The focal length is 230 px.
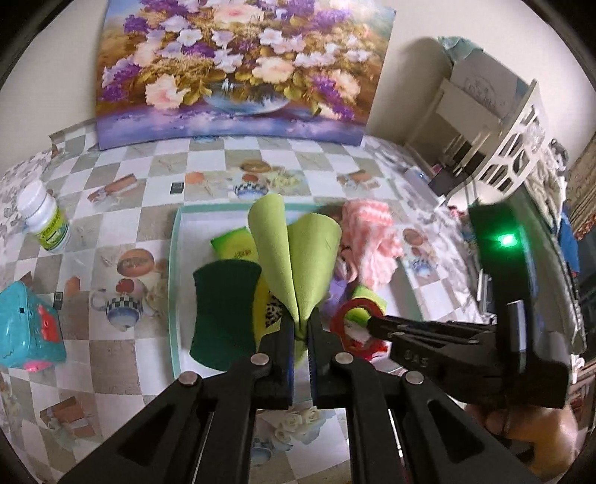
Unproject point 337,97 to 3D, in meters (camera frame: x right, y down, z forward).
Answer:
(0.087, -0.338, 0.399)

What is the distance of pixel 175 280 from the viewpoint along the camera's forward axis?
0.736 ft

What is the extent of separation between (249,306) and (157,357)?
4.94 inches

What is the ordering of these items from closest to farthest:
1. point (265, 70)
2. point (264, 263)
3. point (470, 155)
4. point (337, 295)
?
point (264, 263) → point (337, 295) → point (265, 70) → point (470, 155)

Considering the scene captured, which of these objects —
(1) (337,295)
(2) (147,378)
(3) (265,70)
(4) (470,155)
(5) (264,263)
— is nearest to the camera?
(5) (264,263)

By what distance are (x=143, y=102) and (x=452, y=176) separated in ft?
2.133

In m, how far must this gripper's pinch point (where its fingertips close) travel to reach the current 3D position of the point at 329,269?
0.034

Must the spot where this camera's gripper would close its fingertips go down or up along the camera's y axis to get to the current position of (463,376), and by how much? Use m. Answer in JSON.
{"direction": "down", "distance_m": 0.022}

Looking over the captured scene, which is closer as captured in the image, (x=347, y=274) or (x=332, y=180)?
(x=347, y=274)

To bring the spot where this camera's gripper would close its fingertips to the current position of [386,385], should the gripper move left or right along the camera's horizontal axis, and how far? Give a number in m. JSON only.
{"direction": "right", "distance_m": 0.032}

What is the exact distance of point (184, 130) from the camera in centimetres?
35.1

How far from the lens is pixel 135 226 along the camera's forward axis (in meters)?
0.252

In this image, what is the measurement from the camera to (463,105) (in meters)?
0.399

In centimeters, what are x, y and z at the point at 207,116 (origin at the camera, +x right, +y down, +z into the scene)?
(-17.0, -26.4, 35.0)

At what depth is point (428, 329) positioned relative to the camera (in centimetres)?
16.3

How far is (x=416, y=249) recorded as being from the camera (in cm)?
37.3

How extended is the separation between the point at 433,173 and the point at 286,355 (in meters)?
0.689

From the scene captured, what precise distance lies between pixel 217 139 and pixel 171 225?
0.711 feet

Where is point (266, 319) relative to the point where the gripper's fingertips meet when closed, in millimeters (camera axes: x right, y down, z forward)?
(-22, 12, 33)

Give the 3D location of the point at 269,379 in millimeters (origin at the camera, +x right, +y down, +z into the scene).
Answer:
(-10, 45, 73)

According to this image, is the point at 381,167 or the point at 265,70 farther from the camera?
the point at 381,167

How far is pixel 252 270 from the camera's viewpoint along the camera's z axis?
19.1cm

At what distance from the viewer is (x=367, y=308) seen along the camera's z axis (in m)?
0.209

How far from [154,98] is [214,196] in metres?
0.247

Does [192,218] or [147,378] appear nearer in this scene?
[147,378]

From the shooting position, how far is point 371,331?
0.198 m

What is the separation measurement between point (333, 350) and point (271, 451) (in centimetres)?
18.4
